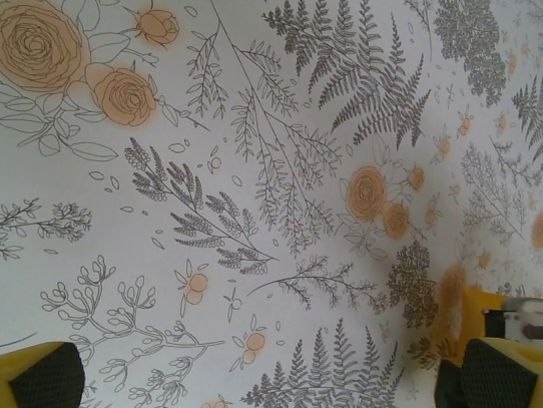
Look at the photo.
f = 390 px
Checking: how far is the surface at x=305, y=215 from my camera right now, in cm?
approximately 25.6 cm
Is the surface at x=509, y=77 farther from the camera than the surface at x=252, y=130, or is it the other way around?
the surface at x=509, y=77
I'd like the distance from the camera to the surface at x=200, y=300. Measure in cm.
approximately 21.9 cm
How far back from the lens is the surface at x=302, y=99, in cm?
approximately 24.7 cm
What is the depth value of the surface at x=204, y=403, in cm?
approximately 22.6 cm
